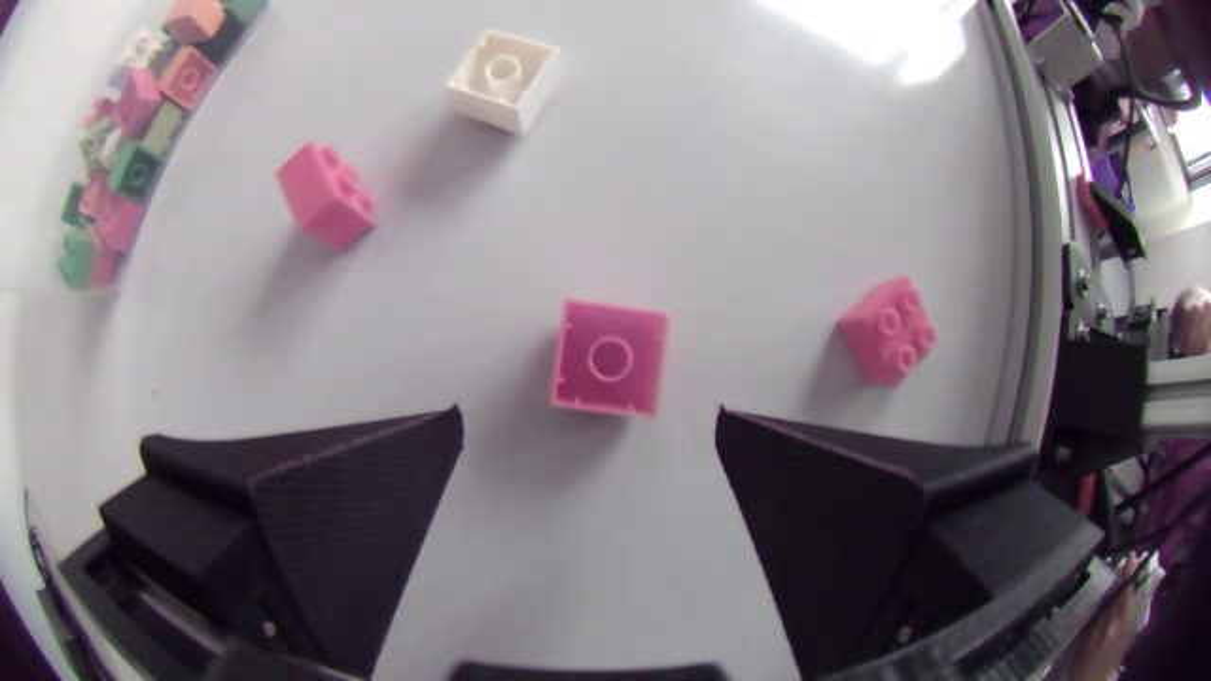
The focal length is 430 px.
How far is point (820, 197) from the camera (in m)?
0.155
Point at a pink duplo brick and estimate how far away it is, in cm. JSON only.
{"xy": [612, 337], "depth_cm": 12.9}
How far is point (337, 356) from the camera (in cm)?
14.6
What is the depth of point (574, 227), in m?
0.152
